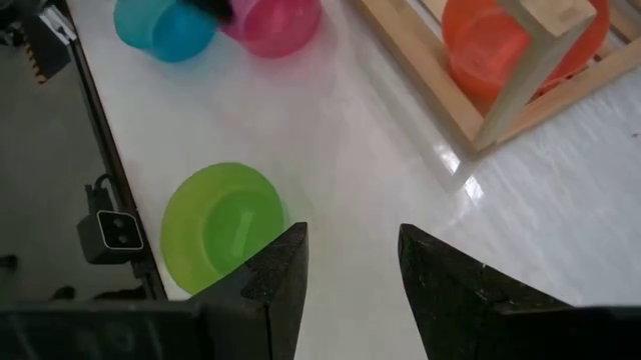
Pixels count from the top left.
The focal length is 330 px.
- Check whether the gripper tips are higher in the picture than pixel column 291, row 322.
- yes
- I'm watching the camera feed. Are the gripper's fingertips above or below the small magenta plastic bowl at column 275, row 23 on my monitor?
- below
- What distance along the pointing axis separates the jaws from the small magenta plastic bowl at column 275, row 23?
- 292 mm
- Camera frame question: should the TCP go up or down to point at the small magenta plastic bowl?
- up
